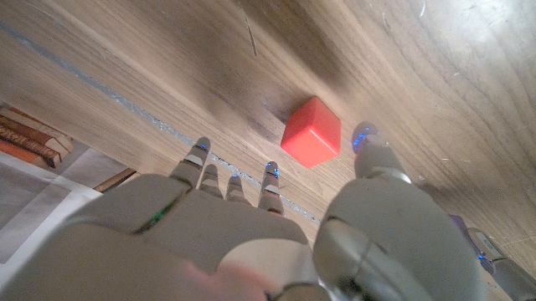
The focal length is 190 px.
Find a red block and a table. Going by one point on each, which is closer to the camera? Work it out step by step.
Red block: pixel (311, 132), depth ≈ 15.4 cm
Table: pixel (167, 58), depth ≈ 19.0 cm
Compare the depths: 15.4 < 19.0
Closer to the camera: red block
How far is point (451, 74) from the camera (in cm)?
13.5
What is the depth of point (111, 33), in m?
0.19
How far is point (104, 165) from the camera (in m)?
0.43
